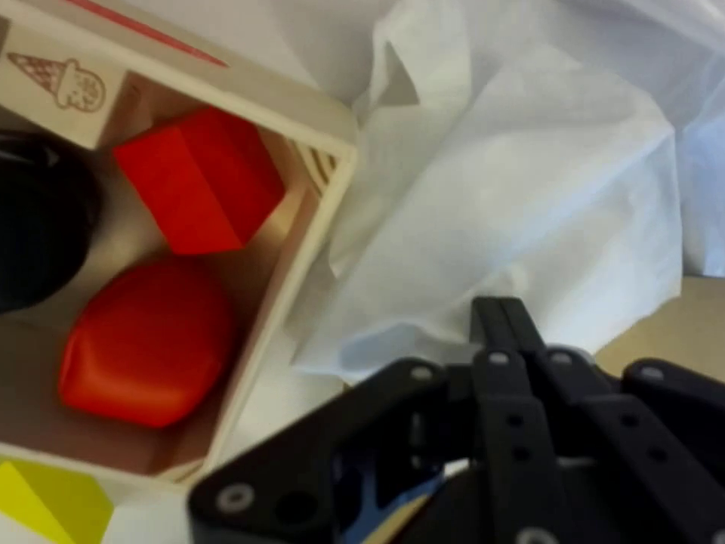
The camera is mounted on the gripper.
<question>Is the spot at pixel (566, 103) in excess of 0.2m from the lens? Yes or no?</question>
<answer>no</answer>
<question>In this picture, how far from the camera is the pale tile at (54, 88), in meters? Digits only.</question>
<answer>0.156</answer>
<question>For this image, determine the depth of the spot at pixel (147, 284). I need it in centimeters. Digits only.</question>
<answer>18.7</answer>
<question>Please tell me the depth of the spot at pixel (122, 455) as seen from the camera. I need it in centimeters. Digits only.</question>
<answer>19.0</answer>
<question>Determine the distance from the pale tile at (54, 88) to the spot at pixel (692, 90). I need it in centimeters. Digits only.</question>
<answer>20.7</answer>
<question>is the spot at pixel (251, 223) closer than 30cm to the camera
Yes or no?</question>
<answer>yes</answer>
